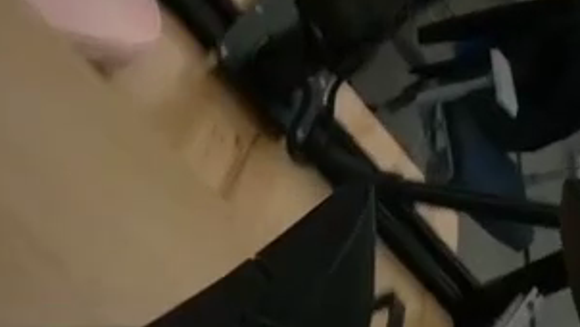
Checking the point at (400, 81) against the point at (398, 202), the one with less depth is the point at (398, 202).
The camera is separated from the point at (507, 74) by 77.2 inches.
In camera coordinates, the point at (292, 39) has a depth of 23.5 inches.
Out of the point at (183, 241) and the point at (531, 279), closest to the camera is the point at (183, 241).
As the crow flies, the point at (507, 74) to the point at (292, 39) is 61.1 inches.
The distance from the camera to the point at (4, 274) comes out to 8.4 inches.
